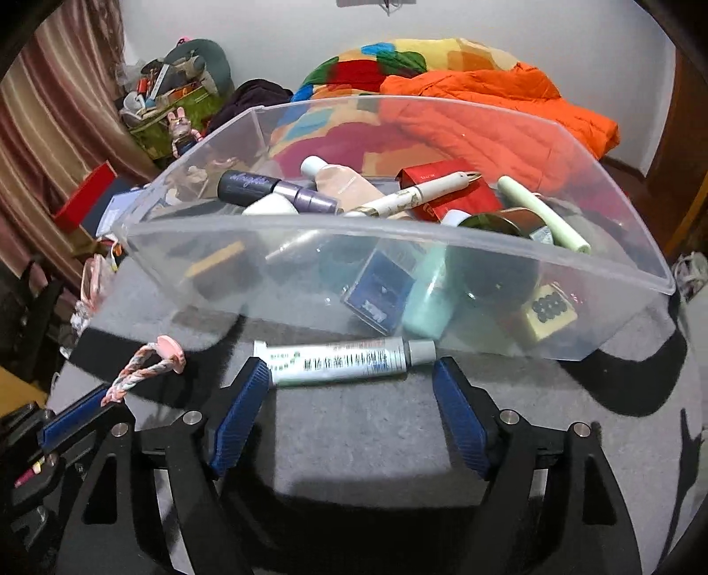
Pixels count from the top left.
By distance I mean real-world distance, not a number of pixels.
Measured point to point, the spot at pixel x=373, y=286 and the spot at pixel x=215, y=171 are 0.153 metres apart.
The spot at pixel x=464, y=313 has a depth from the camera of 0.095 metres.
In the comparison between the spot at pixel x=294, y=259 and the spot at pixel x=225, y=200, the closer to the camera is the spot at pixel x=294, y=259.
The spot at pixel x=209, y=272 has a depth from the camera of 0.114 metres.
